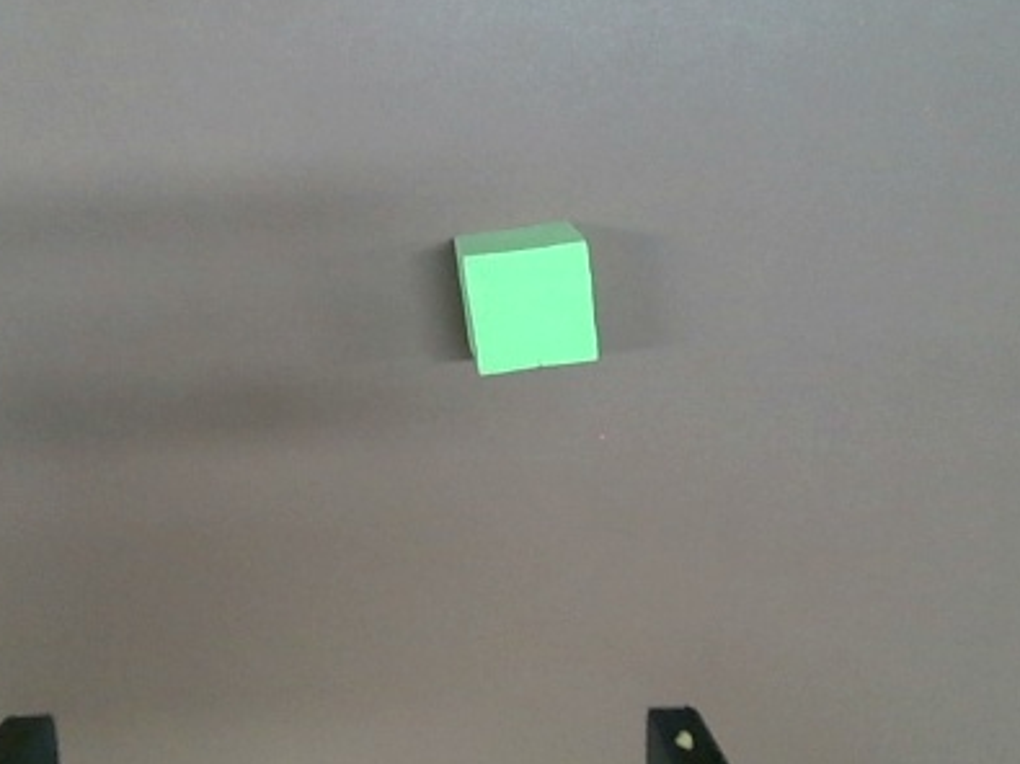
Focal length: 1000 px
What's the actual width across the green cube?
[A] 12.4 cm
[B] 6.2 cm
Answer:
B
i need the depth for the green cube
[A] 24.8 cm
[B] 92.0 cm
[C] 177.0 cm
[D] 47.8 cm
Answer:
D
